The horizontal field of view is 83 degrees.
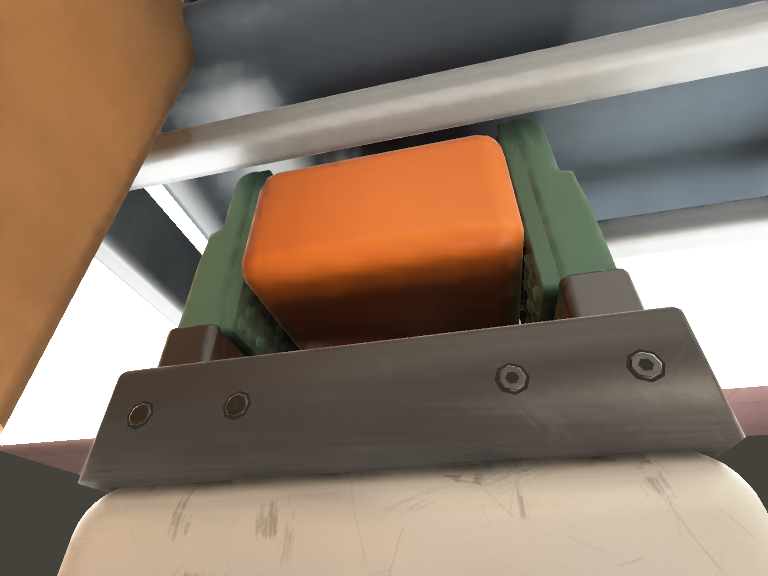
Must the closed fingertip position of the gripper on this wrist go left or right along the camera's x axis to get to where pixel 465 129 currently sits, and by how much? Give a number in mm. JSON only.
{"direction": "right", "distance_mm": 22}

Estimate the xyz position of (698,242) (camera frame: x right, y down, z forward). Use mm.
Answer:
(97, -14, 133)

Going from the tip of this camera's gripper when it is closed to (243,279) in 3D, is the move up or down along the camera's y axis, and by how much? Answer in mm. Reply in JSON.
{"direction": "down", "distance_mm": 25}

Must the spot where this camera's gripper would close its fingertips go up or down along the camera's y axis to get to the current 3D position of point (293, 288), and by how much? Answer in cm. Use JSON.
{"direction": "down", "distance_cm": 2.7}

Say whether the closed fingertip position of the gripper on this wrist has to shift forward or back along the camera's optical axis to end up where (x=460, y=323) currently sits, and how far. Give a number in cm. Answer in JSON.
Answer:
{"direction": "back", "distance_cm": 2.7}

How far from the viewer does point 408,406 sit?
2.48 inches

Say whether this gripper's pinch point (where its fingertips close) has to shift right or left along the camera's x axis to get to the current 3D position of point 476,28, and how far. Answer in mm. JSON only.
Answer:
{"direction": "right", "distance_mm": 21}

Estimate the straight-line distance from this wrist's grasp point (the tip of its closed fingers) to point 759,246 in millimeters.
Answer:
173

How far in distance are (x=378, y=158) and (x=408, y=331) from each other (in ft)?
0.136

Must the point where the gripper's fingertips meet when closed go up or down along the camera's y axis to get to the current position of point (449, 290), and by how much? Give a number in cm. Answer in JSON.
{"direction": "down", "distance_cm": 2.7}

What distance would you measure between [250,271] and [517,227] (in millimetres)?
54

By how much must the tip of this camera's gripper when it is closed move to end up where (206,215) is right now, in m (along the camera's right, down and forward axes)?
(-0.069, 0.000, 0.032)

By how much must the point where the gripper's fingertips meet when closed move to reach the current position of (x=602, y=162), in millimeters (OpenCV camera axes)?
(69, -15, 12)

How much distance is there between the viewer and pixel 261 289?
3.60 inches

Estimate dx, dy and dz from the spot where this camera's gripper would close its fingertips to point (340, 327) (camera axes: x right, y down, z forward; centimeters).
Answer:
(-1.3, 3.6, -2.5)

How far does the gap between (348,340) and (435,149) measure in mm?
50

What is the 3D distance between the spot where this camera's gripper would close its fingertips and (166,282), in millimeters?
74

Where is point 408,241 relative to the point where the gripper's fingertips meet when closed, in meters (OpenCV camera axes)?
(0.002, 0.018, -0.046)

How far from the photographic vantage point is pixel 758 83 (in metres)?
0.119

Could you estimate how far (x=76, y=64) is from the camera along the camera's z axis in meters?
0.074
